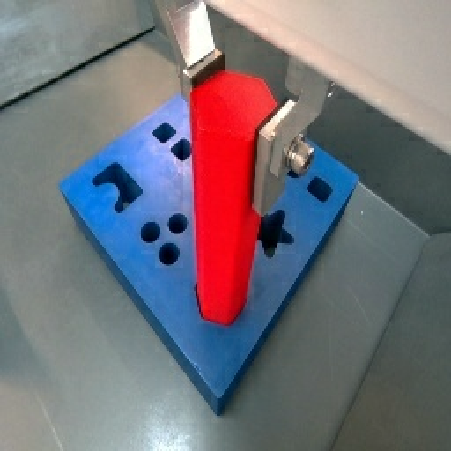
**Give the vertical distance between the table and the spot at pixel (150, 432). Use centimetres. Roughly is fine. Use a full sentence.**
The spot at pixel (150, 432) is 0 centimeters above the table.

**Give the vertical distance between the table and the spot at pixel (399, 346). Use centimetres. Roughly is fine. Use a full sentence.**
The spot at pixel (399, 346) is 2 centimeters above the table.

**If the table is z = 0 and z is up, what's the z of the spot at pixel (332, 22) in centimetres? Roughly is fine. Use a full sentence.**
Measured up from the table, the spot at pixel (332, 22) is at 23 centimeters.

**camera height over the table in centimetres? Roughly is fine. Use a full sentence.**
The camera is 26 centimeters above the table.

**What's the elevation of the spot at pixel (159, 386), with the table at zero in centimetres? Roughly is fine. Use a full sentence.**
The spot at pixel (159, 386) is 0 centimeters above the table.

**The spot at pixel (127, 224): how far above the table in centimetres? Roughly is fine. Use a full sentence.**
Relative to the table, the height of the spot at pixel (127, 224) is 5 centimeters.

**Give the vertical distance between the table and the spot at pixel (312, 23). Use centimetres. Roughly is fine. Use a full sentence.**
Measured up from the table, the spot at pixel (312, 23) is at 22 centimeters.

